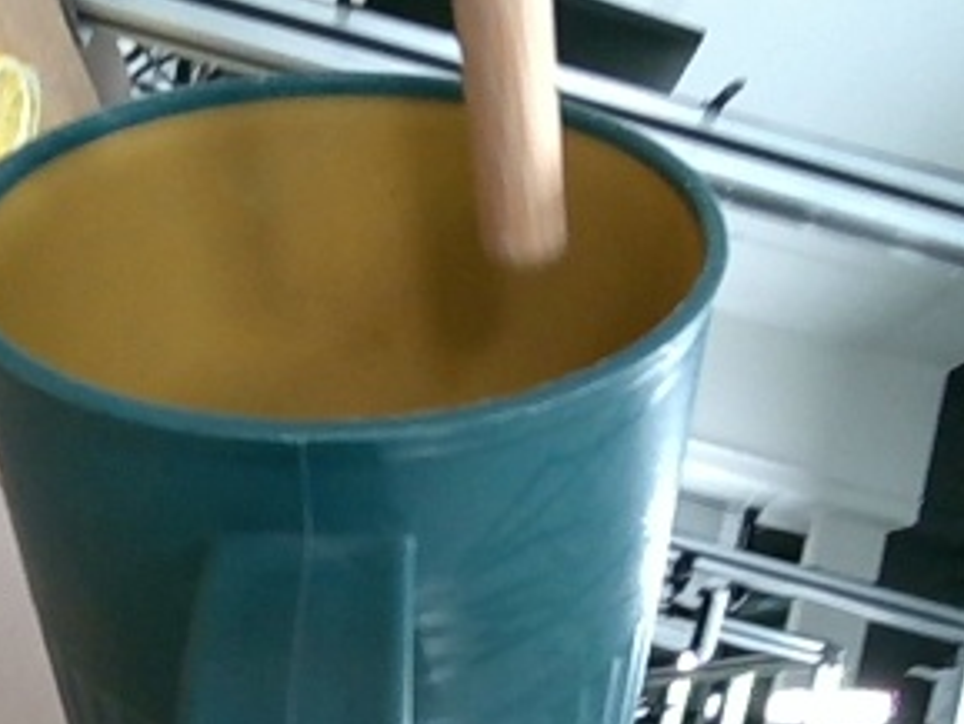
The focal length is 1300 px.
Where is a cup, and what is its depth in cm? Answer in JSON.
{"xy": [341, 472], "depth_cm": 10.0}
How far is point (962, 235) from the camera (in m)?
0.746
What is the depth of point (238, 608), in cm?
10.0
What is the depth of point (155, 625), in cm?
11.4
